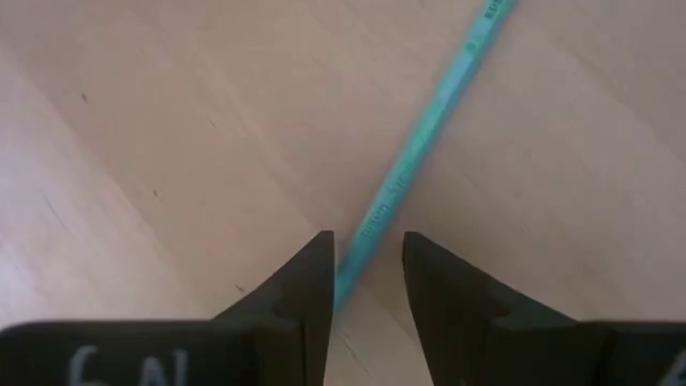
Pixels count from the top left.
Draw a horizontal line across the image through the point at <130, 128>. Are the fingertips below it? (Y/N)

Y

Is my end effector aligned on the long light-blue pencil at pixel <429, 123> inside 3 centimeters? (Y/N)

N

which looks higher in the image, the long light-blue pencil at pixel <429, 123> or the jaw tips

the long light-blue pencil at pixel <429, 123>

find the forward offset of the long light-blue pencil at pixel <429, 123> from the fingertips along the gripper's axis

1.1 centimeters

